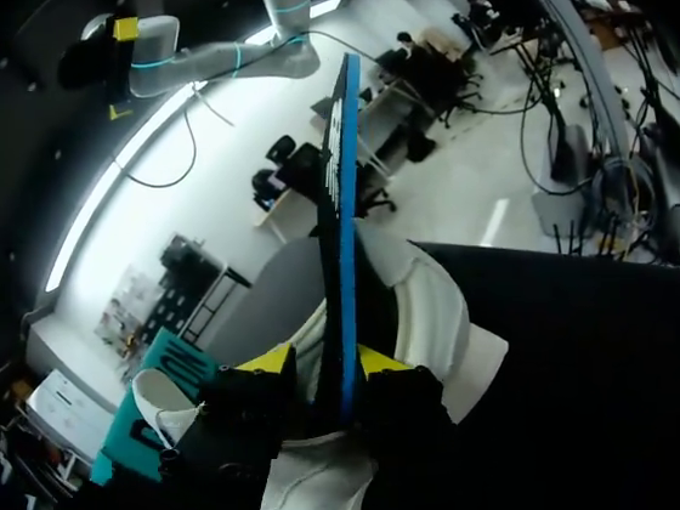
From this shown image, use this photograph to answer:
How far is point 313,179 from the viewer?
1965 millimetres

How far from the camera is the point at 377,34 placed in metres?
3.383

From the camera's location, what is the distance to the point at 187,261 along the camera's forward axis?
2.257 m

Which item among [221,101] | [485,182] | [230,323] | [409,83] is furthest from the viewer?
[409,83]

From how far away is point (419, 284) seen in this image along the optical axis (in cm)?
12.0

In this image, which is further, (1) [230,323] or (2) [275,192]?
(2) [275,192]

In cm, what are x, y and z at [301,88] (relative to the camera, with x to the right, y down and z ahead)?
(-50.6, -233.6, 301.2)

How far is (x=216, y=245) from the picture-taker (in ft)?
8.996

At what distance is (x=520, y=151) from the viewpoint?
51.93 inches

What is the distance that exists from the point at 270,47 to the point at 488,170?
158.2cm

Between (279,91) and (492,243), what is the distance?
320.4 centimetres

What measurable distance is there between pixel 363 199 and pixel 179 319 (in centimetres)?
230.4

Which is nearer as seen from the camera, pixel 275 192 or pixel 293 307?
pixel 293 307

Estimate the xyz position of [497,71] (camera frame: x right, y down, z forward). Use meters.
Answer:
(2.274, -2.568, 2.401)

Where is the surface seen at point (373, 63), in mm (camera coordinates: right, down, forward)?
(596, -3132, 3336)

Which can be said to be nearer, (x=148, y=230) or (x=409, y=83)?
(x=148, y=230)

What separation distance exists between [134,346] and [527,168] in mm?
4266

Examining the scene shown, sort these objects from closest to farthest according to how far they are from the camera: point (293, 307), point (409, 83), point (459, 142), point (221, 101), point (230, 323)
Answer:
1. point (293, 307)
2. point (230, 323)
3. point (459, 142)
4. point (221, 101)
5. point (409, 83)

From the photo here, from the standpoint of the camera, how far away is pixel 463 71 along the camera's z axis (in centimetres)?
263.8

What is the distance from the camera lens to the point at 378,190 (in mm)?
2524

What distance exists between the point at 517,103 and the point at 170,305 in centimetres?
397.7

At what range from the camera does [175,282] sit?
7.377 feet

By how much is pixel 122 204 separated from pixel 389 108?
4.021 metres
